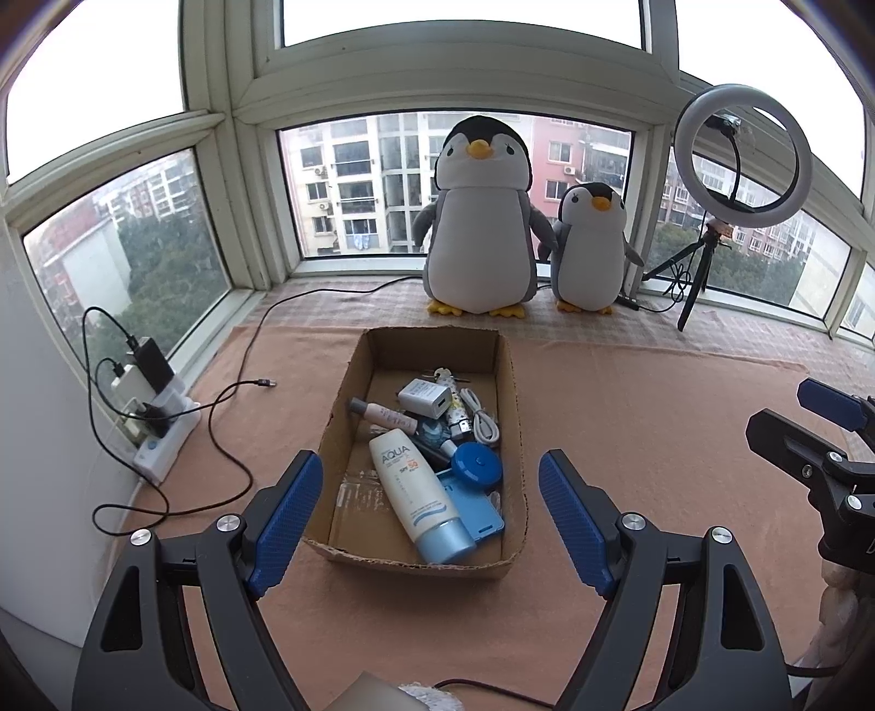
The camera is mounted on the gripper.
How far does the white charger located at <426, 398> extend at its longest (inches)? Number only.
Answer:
2.2
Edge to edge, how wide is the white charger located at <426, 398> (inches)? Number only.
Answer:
1.4
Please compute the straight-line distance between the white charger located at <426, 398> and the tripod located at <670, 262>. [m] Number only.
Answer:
0.527
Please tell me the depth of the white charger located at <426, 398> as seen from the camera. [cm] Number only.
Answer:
34.4
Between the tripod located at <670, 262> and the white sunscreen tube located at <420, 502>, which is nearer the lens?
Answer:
white sunscreen tube
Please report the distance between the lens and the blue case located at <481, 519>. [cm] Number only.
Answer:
26.9
